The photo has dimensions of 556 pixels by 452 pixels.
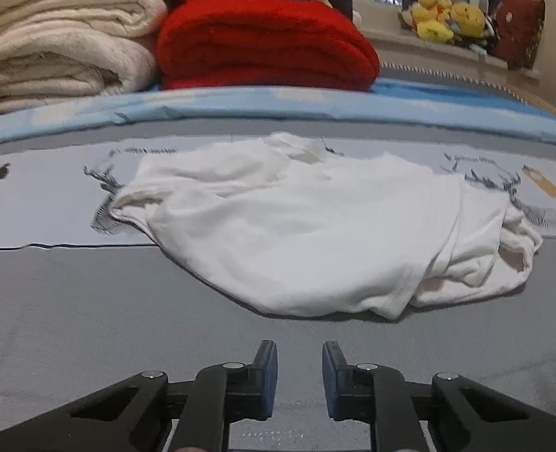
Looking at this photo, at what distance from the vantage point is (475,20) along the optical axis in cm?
128.2

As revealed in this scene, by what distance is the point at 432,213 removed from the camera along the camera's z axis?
0.409 meters

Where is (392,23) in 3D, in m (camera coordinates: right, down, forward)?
(0.653, -1.226, 1.905)

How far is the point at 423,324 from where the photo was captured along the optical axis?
0.315m

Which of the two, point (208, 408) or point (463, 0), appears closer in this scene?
point (208, 408)

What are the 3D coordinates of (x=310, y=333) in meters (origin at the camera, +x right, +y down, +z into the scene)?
(0.027, 0.091, 0.306)

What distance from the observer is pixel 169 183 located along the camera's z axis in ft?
1.545

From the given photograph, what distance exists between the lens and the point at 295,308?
0.316 metres

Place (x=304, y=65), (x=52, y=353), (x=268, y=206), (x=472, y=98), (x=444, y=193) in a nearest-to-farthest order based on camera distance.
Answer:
(x=52, y=353), (x=268, y=206), (x=444, y=193), (x=304, y=65), (x=472, y=98)

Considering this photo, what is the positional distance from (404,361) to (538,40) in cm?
171.3

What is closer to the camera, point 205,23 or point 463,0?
point 205,23

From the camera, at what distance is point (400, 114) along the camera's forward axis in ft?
2.594

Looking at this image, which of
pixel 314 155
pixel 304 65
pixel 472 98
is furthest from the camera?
pixel 472 98

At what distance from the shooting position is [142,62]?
0.822 meters

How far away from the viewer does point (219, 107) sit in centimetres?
74.6

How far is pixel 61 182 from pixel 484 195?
640 mm

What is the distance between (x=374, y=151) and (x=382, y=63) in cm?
88.6

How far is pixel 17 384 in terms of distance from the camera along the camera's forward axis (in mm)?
235

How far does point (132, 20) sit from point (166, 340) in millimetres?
855

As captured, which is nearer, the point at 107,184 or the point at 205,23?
the point at 107,184

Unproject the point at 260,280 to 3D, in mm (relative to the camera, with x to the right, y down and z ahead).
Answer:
(-16, 49, 333)

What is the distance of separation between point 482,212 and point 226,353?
1.158 ft

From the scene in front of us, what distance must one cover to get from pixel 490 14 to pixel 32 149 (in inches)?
80.05
